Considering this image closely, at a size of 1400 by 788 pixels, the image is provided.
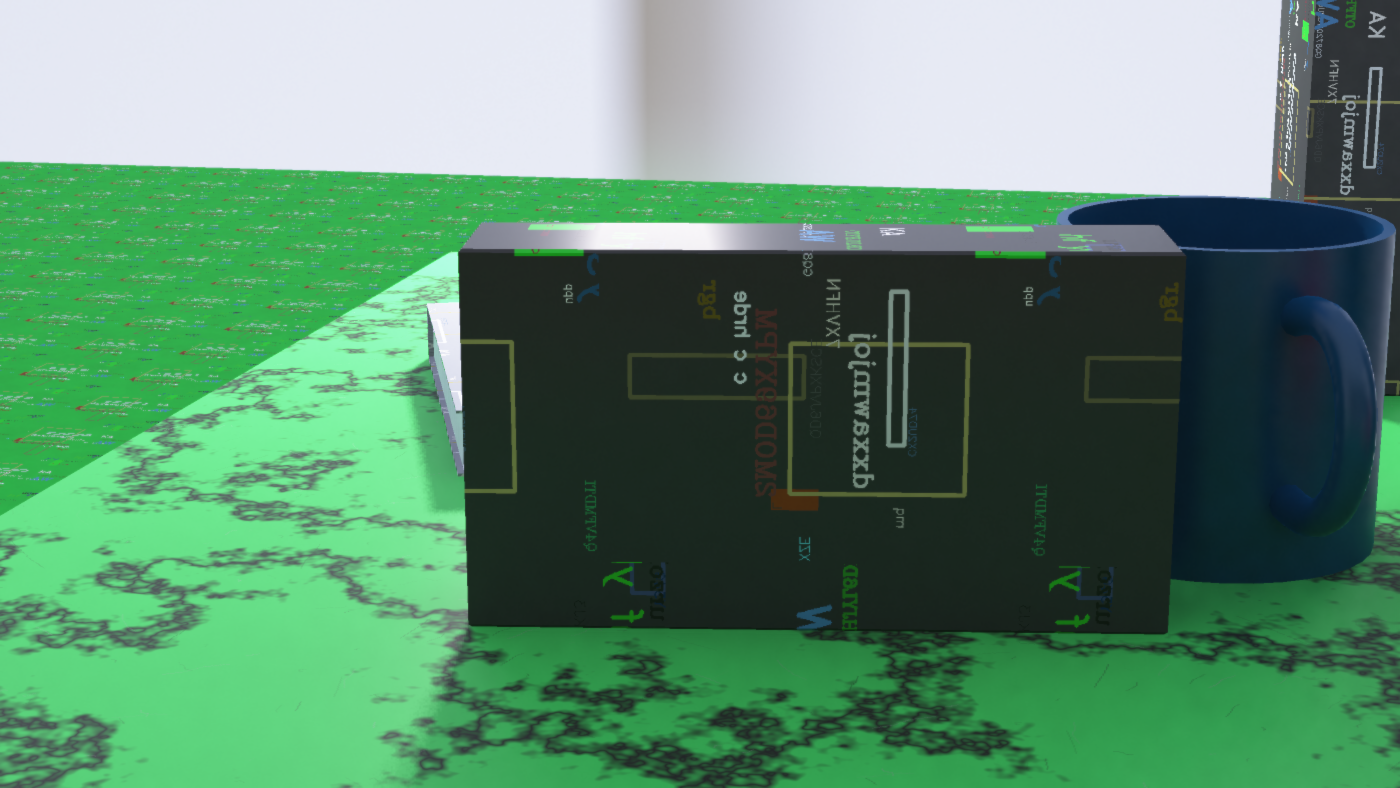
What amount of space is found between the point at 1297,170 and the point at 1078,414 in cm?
28.8

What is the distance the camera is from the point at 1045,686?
531 mm

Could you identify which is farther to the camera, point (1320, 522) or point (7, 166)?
point (7, 166)

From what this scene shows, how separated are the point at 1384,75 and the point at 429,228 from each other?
4.089 m

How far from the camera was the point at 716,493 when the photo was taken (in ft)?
1.836

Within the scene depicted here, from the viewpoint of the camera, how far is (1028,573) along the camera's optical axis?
561 mm

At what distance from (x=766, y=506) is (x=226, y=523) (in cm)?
18.0

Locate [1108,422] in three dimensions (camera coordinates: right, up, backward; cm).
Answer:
(9.8, -0.7, -55.1)

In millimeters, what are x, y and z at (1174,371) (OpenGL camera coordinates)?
(113, 5, -548)

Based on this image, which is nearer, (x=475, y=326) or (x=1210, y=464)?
(x=475, y=326)

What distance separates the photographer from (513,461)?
560 millimetres

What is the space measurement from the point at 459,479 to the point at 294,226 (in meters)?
4.193

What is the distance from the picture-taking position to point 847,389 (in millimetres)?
552

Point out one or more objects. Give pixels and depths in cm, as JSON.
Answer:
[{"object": "mug", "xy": [1273, 381], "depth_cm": 58.9}]

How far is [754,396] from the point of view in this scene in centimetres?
55.3

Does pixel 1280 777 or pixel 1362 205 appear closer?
pixel 1280 777

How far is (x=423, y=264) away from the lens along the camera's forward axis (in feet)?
14.396

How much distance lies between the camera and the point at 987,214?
4924 mm
